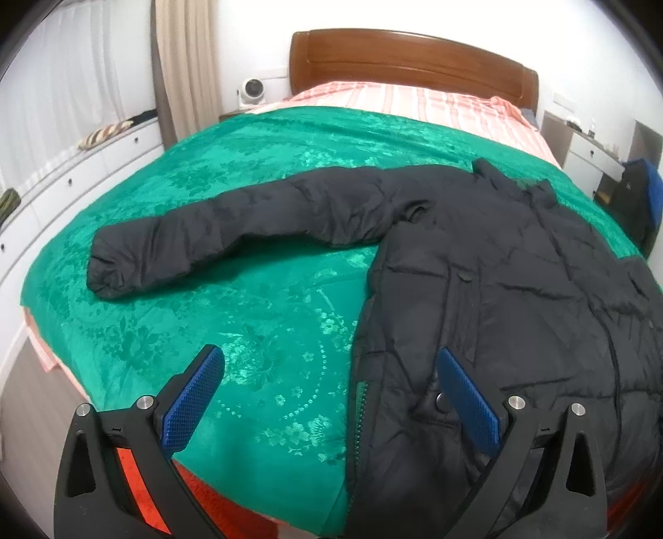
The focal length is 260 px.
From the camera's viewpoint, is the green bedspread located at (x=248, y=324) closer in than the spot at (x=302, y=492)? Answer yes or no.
No
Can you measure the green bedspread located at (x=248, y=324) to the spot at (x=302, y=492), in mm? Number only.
130
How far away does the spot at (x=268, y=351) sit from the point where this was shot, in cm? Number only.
17.3
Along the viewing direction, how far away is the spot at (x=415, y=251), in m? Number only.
0.204
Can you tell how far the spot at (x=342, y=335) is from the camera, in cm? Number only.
18.3
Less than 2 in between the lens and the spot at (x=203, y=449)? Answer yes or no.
No
